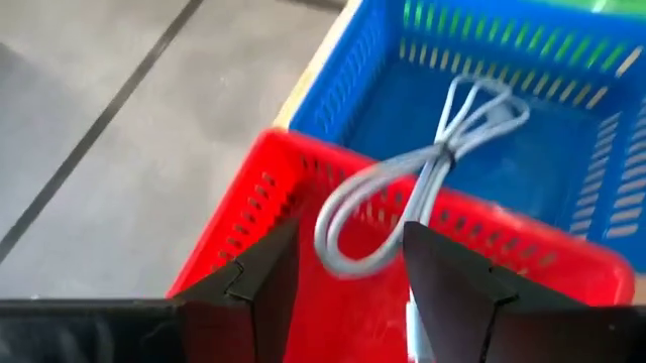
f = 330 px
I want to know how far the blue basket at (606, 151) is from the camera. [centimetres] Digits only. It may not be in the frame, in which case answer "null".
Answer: 16
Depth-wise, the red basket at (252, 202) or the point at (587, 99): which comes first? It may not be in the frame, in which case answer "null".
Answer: red basket at (252, 202)
